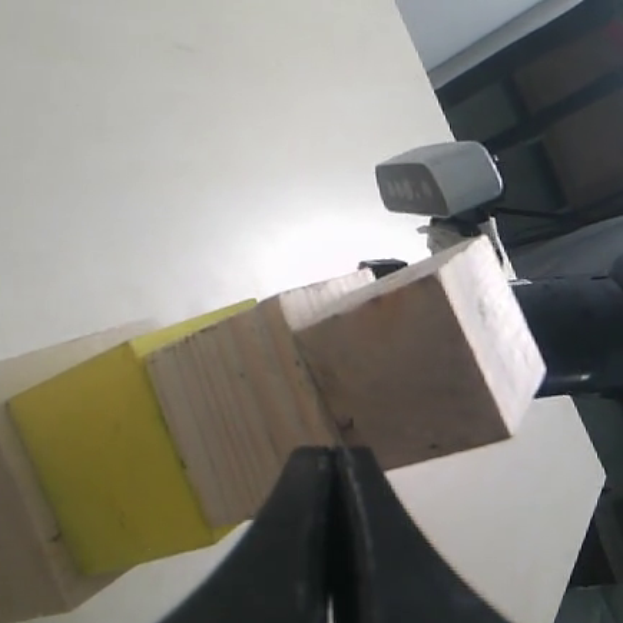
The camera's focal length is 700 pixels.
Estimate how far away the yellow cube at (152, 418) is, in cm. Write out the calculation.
True span ≈ 6.4 cm
Edge pixels: (127, 342), (195, 547)
Span in the image = sqrt((195 - 127)^2 + (547 - 342)^2) = 216 px
Depth = focal length * true span / span in the image = 700 * 6.4 / 216 = 20.7 cm
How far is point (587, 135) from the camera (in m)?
3.522
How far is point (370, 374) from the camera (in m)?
0.171
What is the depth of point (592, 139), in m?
3.514
